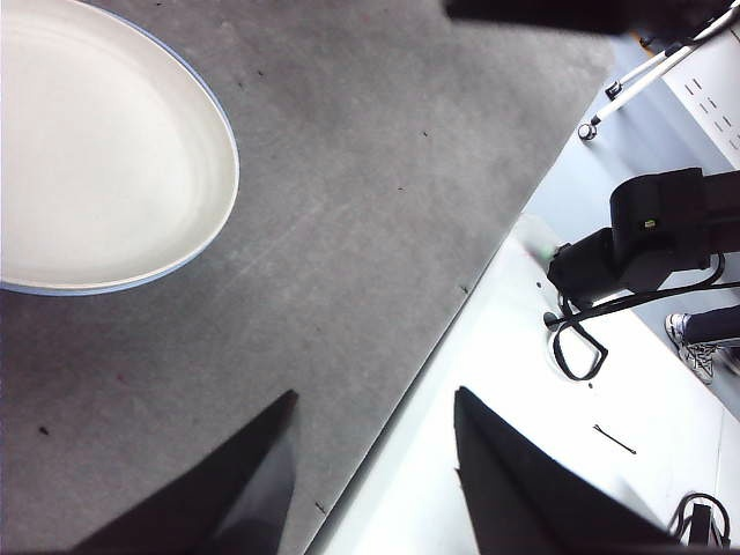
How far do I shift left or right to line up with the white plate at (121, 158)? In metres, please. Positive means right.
-0.152
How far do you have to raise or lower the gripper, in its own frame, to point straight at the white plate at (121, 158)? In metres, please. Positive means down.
-0.028
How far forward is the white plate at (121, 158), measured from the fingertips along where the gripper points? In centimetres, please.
21.1
